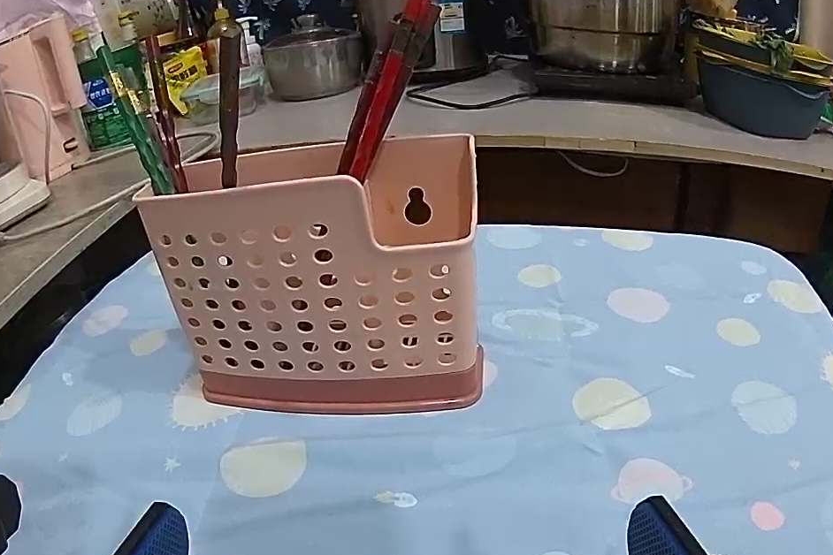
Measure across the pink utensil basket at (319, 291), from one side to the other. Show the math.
Actual span ≈ 16.0 cm
Edge pixels: (303, 145), (317, 412)
Apparent span = √((317 - 303)² + (412 - 145)²) = 267 px
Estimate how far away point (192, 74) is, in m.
0.948
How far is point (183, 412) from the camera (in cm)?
34.3
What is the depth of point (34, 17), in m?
0.669
